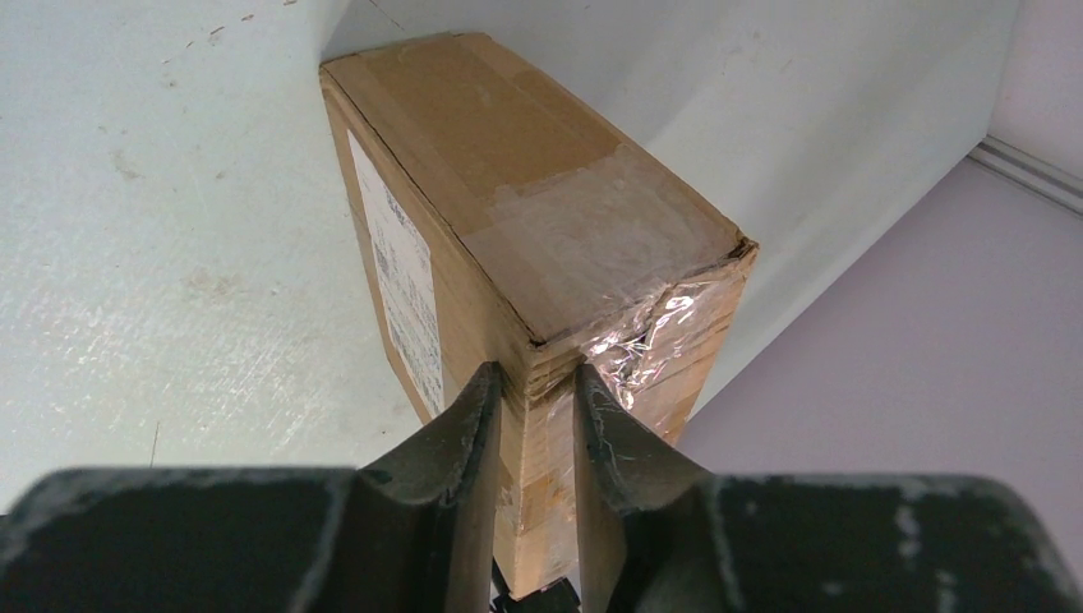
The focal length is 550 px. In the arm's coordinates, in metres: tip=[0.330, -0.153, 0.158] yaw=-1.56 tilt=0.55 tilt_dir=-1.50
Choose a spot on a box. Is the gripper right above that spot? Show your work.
Box: at (554, 261)
Going straight down, the gripper lands at: (536, 372)
Offset right in the picture ~ 0.013 m
Offset up in the picture ~ 0.026 m
Picture right, in the arm's axes = (cos(yaw), sin(yaw)) = (cos(-1.56), sin(-1.56)) = (0.011, -1.000)
Picture up, in the arm's axes = (-sin(yaw), cos(yaw)) = (1.000, 0.011)
Move = offset right * picture right + offset up * picture up = 0.013 * (0.011, -1.000) + 0.026 * (1.000, 0.011) = (0.026, -0.013) m
New position = tip + move = (0.330, -0.153) + (0.026, -0.013) = (0.356, -0.166) m
Distance to move = sqrt(0.026**2 + (-0.013)**2) = 0.029 m
Lined up (within 0.02 m)? 0.029 >= 0.02, so no
